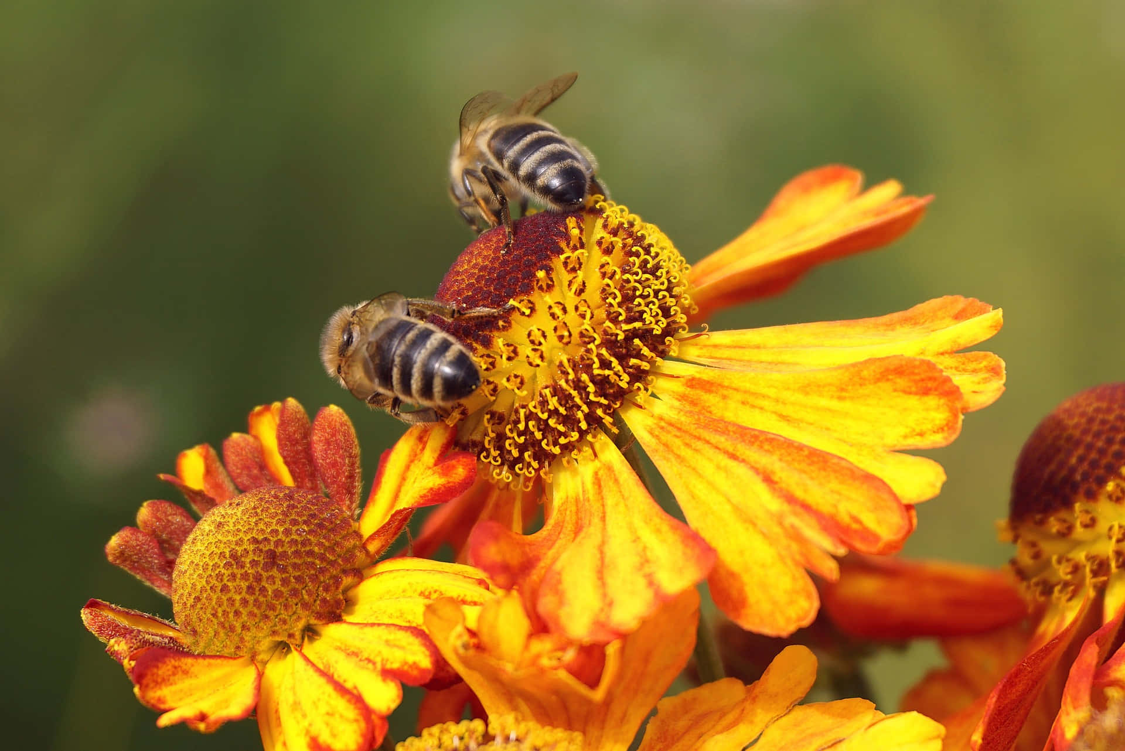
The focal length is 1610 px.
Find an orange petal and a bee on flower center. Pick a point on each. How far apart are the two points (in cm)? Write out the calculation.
Orange petal: at (869, 343), depth ≈ 11.4 cm
Bee on flower center: at (399, 355), depth ≈ 11.0 cm
Gap in the image plane ≈ 3.3 cm
Depth gap = 11.4 − 11.0 = 0.4 cm
Distance = √(gap in the image plane² + depth gap²) = √(3.3² + 0.4²) = 3.3 cm
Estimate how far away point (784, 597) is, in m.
0.095
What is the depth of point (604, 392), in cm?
11.3
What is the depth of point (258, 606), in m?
0.103
